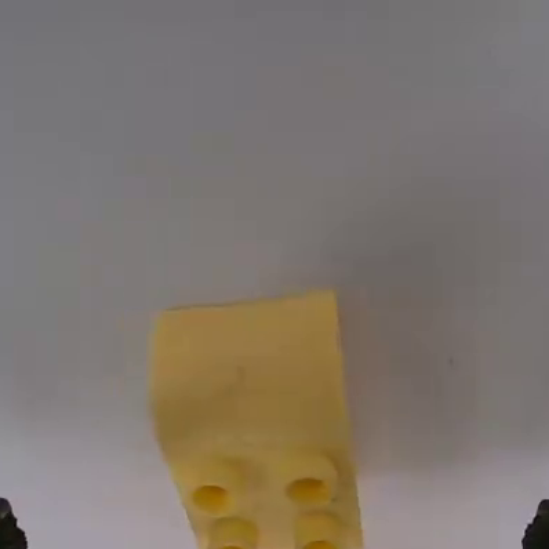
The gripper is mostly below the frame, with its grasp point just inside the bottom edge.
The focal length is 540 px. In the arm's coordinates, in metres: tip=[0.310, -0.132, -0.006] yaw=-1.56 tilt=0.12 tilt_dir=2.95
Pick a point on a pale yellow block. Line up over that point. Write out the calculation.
Pale yellow block: at (250, 392)
Going straight down, the gripper lands at: (271, 515)
Offset right in the image ~ -0.004 m
Offset up in the image ~ 0.027 m
Image right, in the arm's axes = (cos(yaw), sin(yaw)) = (cos(-1.56), sin(-1.56)) = (0.011, -1.000)
Image up, in the arm's axes = (-sin(yaw), cos(yaw)) = (1.000, 0.011)
Move = offset right * image right + offset up * image up = -0.004 * (0.011, -1.000) + 0.027 * (1.000, 0.011) = (0.027, 0.004) m
Target = tip + move = (0.310, -0.132) + (0.027, 0.004) = (0.337, -0.128) m
Length of the move = sqrt(0.027**2 + 0.004**2) = 0.027 m
Lined up before the move (within 0.02 m)? 0.027 >= 0.02, so no
